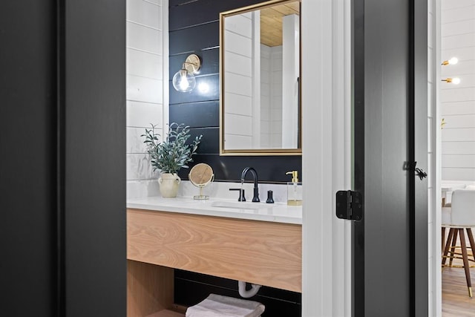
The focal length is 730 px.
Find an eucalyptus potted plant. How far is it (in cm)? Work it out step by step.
Location: (171, 155)
Opposite edges: (166, 197), (174, 122)
Span in the image = √((174 - 166)² + (197 - 122)²) = 75 px
Actual span ≈ 45.1 cm
Depth = focal length × actual span / span in the image = 730 × 45.1 / 75 = 439.0 cm
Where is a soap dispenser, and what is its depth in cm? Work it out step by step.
Location: (294, 190)
Opposite edges: (293, 171), (295, 205)
Span in the image = √((295 - 293)² + (205 - 171)²) = 34 px
Actual span ≈ 18.6 cm
Depth = focal length × actual span / span in the image = 730 × 18.6 / 34 = 399.4 cm
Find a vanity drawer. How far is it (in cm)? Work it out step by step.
Location: (217, 246)
Opposite edges: (127, 231), (300, 260)
Span in the image = √((300 - 127)² + (260 - 231)²) = 175 px
Actual span ≈ 88.6 cm
Depth = focal length × actual span / span in the image = 730 × 88.6 / 175 = 369.6 cm
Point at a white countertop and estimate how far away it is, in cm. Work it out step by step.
Location: (222, 208)
Opposite edges: (127, 202), (300, 214)
Span in the image = √((300 - 127)² + (214 - 202)²) = 173 px
Actual span ≈ 90.8 cm
Depth = focal length × actual span / span in the image = 730 × 90.8 / 173 = 383.1 cm
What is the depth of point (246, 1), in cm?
424.7
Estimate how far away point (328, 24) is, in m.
2.86
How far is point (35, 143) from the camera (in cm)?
196.9
